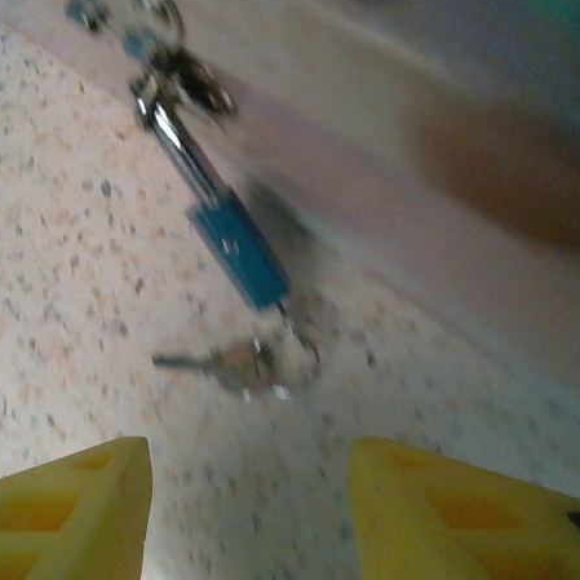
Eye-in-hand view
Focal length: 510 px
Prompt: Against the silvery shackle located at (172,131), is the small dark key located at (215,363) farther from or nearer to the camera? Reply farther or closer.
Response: farther

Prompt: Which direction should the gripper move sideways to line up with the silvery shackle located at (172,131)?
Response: left

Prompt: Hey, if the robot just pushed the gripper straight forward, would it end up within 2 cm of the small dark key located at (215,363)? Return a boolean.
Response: true

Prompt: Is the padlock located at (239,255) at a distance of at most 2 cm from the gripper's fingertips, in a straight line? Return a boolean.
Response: false

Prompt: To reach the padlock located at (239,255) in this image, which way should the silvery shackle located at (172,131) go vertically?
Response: down

